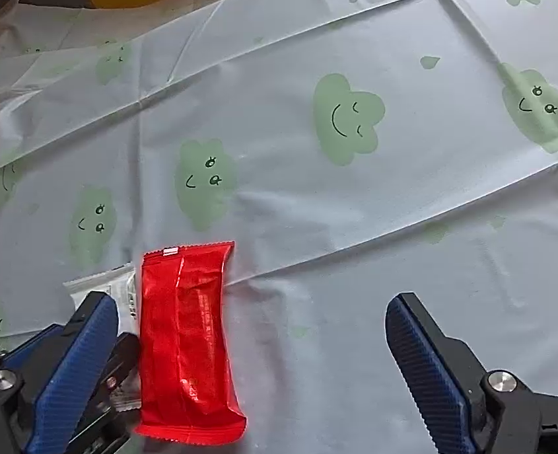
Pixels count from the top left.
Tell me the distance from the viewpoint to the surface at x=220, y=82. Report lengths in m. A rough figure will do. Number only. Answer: 0.28
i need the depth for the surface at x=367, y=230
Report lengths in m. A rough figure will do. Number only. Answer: 0.21
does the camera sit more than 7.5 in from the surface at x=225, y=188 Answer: Yes.
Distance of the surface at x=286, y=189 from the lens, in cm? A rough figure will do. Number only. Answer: 24
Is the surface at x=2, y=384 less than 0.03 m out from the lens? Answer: No.
